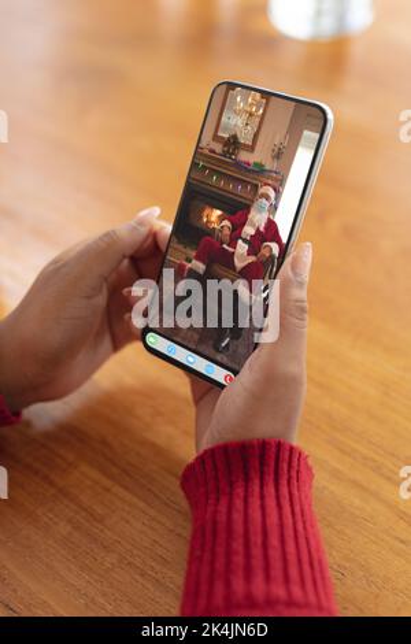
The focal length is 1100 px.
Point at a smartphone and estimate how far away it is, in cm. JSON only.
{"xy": [233, 226], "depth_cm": 53.4}
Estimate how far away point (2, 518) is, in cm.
51.5
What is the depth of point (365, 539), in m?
0.51
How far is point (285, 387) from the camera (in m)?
0.49
